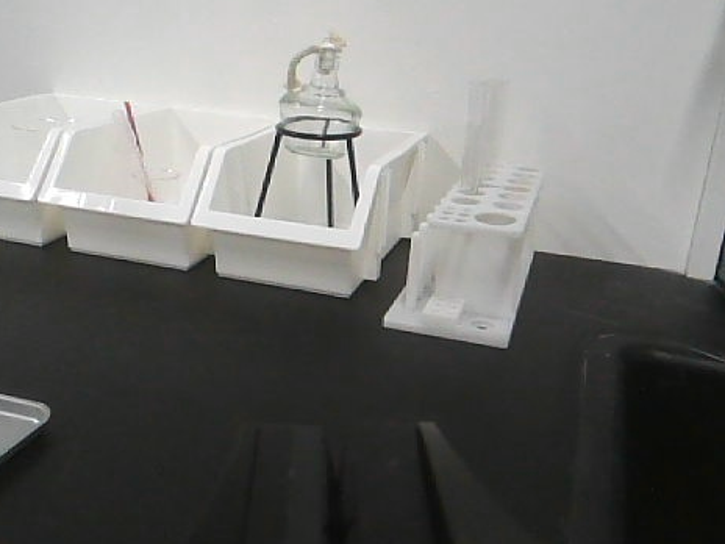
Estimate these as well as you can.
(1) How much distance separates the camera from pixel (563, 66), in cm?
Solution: 75.1 cm.
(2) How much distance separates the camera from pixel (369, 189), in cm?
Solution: 65.5 cm.
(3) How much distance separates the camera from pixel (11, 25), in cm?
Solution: 91.6 cm.
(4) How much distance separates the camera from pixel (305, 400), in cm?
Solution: 49.5 cm.
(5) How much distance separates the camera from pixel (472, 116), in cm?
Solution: 67.8 cm.
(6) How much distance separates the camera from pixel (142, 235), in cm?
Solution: 72.6 cm.
